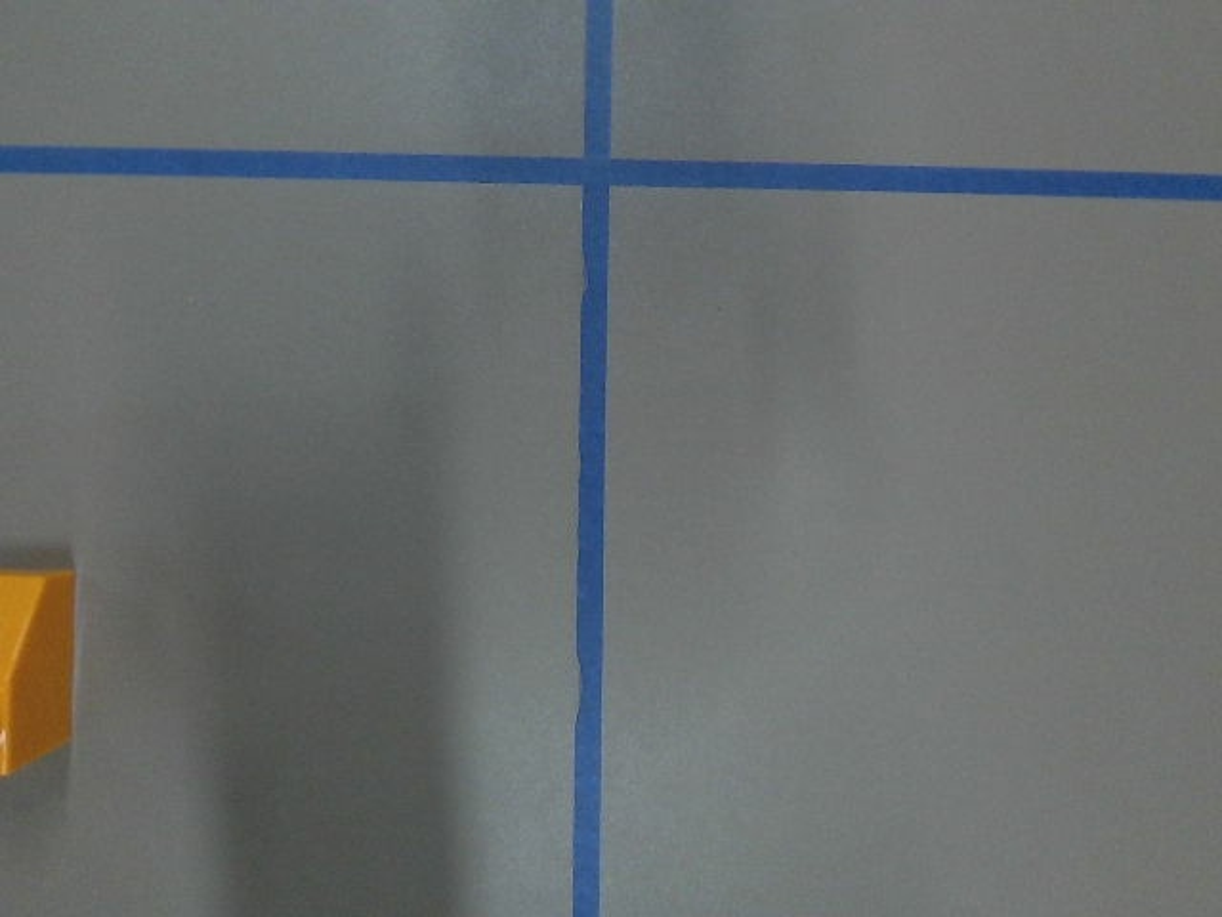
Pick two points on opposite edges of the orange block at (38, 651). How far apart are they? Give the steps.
Actual size: about 7.4 cm
Opposite edges: (38, 551), (38, 761)
Apparent size = 761 - 551 = 210 px
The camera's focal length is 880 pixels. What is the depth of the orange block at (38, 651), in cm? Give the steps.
Distance from the camera = focal length * actual size / apparent size = 880 * 7.4 / 210 = 31.0 cm
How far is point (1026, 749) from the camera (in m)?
0.339
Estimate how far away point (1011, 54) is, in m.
0.335
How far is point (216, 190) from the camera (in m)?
0.323
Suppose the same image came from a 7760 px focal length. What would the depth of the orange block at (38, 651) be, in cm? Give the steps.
Distance from the camera = focal length * actual size / apparent size = 7760 * 7.4 / 210 = 273.4 cm
